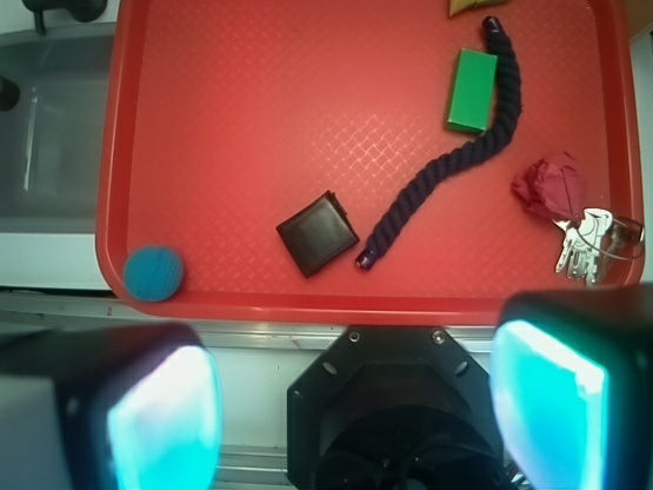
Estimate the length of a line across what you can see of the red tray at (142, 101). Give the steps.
Physical size ≈ 42.1 cm
Opposite edges: (105, 129), (637, 135)
Size in pixels = √((637 - 105)² + (135 - 129)²) = 532 px
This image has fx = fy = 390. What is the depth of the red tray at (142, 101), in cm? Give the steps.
Distance = focal length × physical size / size in pixels = 390 × 42.1 / 532 = 30.9 cm
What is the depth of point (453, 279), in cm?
29.7
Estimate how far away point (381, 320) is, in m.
0.281
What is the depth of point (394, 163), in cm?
30.7
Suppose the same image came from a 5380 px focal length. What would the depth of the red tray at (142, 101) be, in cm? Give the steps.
Distance = focal length × physical size / size in pixels = 5380 × 42.1 / 532 = 425.7 cm
